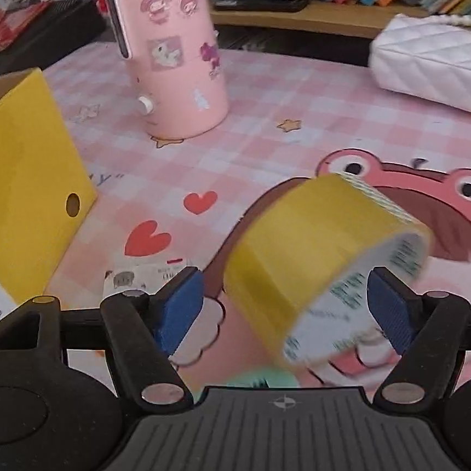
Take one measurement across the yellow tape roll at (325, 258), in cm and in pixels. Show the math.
Actual size ≈ 7.8 cm
Edges: (261, 339), (381, 193)
Size in the image = √((381 − 261)² + (339 − 193)²) = 189 px
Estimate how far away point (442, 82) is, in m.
0.320
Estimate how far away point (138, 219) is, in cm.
28.1
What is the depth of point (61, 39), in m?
0.600
